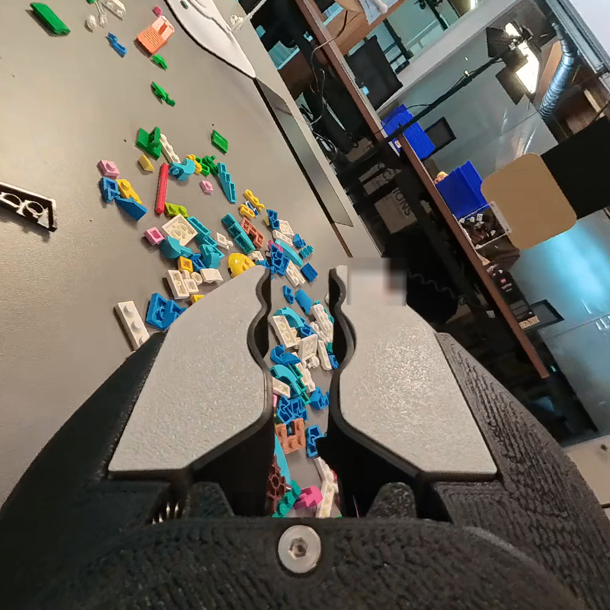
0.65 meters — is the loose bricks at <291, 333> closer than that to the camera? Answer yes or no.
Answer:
yes
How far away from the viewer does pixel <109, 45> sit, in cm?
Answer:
26.0 centimeters
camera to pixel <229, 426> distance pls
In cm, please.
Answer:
7.0 centimeters
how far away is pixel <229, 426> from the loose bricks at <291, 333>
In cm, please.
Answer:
19.7 centimeters
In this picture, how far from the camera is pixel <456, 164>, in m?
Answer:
3.665 meters
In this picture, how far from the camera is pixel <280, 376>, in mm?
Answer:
229 millimeters
